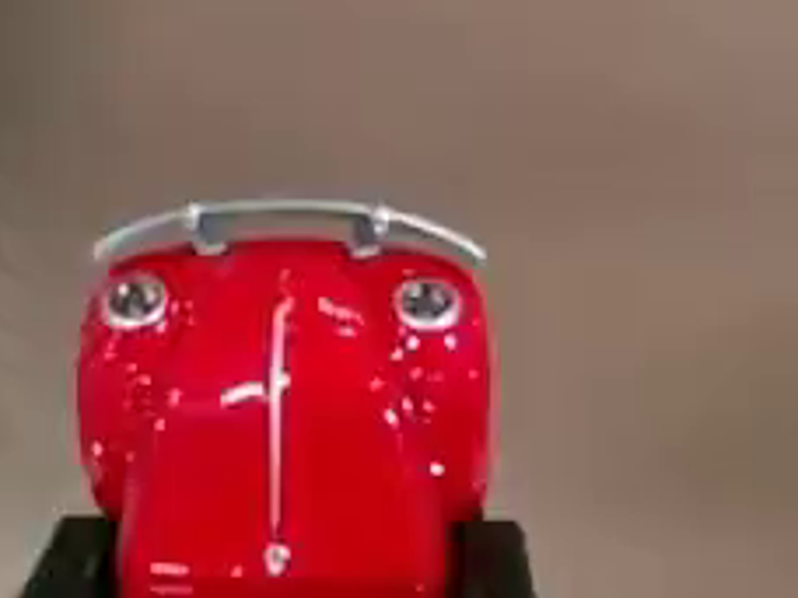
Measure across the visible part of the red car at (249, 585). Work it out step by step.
True size ≈ 3.1 cm
Edges: (117, 585), (446, 585)
Size in the image = 446 − 117 = 329 px
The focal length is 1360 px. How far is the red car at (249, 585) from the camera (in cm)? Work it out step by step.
Distance from the camera = focal length × true size / size in the image = 1360 × 3.1 / 329 = 12.8 cm
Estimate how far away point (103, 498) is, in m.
0.14
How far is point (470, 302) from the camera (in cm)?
15.0
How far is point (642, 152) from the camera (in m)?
0.45
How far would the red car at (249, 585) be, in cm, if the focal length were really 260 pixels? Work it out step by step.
Distance from the camera = focal length × true size / size in the image = 260 × 3.1 / 329 = 2.4 cm
